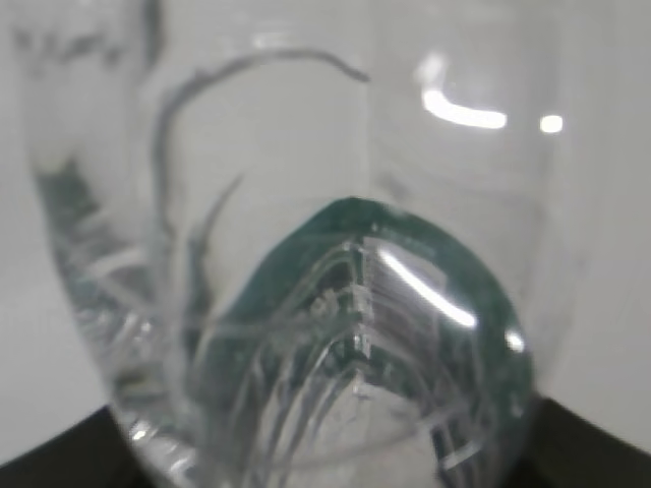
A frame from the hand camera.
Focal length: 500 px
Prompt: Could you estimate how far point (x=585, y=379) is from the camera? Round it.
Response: 11 in

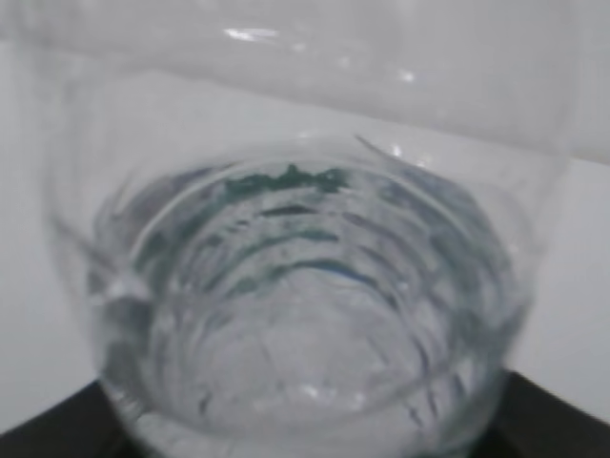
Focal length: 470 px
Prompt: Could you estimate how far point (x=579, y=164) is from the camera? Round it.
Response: 15 in

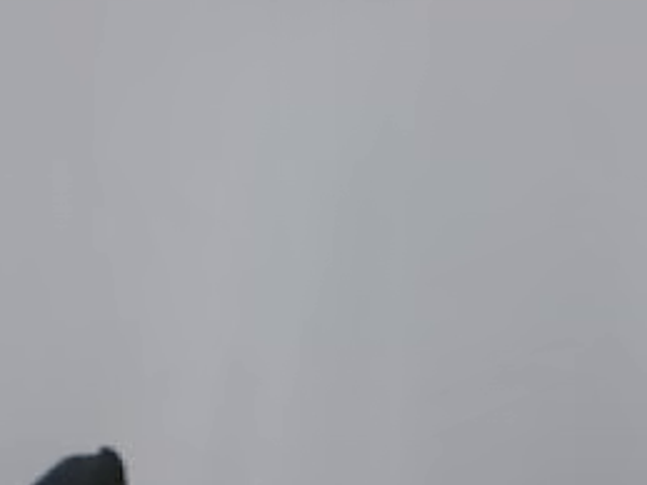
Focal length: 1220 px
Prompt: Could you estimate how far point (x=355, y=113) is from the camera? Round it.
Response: 16 in

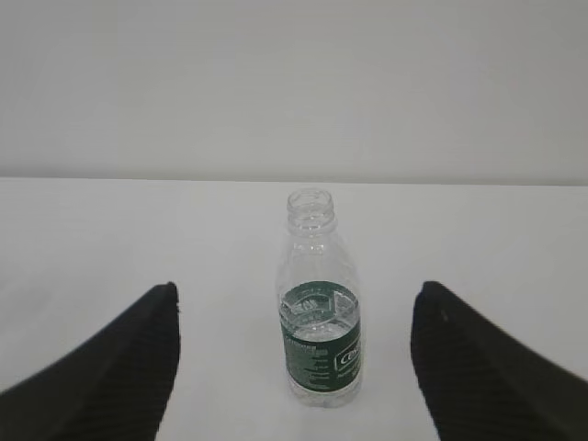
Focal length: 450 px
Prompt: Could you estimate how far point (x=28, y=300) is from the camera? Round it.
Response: 19 in

